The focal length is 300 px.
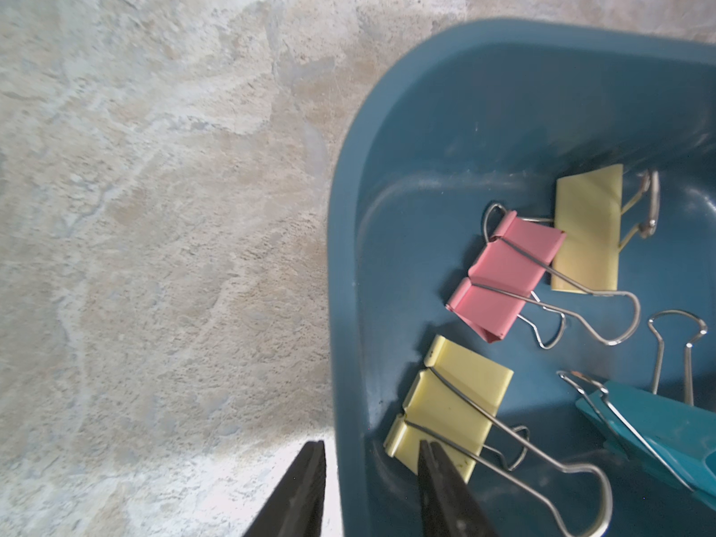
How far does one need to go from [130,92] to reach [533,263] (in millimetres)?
162

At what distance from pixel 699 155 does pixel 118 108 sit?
25.5 centimetres

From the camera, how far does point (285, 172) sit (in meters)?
0.12

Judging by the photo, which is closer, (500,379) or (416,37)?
(500,379)

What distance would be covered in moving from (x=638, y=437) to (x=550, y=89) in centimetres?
12.8

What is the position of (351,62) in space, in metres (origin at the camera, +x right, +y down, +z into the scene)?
(-0.002, -0.078, 0.123)

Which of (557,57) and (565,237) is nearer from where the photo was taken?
(557,57)

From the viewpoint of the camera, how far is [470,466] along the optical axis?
0.10 m

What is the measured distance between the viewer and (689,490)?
0.307 feet

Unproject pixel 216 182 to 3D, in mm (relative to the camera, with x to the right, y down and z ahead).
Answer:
(-52, -30, 116)

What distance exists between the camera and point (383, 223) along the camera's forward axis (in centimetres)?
11.6

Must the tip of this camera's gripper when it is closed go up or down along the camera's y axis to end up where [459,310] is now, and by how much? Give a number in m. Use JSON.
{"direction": "up", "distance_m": 0.035}

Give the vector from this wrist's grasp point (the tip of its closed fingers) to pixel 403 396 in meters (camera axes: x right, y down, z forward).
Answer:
(0.010, -0.006, 0.018)

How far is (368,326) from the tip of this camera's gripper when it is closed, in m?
0.04

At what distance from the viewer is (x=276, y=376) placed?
11.8 centimetres

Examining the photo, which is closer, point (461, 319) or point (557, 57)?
point (557, 57)

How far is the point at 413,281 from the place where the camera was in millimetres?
117

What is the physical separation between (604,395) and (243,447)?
6.23 inches

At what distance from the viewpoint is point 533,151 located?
0.12 meters

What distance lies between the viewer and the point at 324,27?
122 mm

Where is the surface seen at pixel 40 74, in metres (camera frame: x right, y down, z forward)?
(-0.104, -0.060, 0.107)

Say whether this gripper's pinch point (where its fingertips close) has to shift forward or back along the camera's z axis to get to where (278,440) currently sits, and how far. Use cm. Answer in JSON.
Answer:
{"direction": "forward", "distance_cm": 2.3}

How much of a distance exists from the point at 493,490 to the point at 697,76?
0.528ft

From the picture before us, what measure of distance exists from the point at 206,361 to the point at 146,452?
0.04m

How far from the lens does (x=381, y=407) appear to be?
11.0 centimetres
